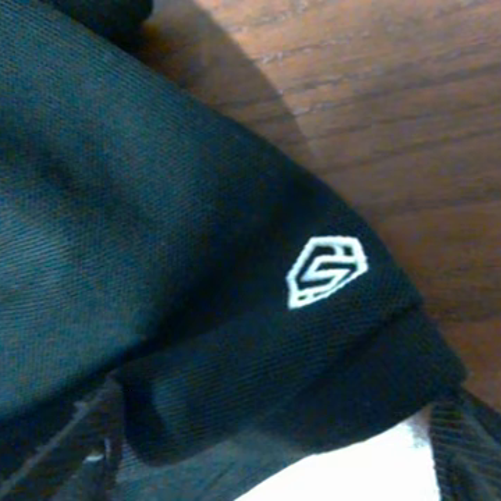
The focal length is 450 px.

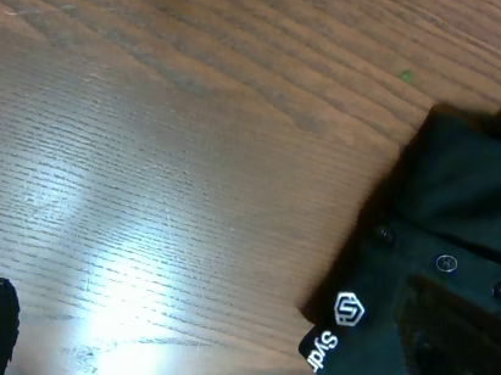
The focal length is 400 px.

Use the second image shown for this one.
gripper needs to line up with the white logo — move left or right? right
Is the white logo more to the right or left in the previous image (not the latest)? right
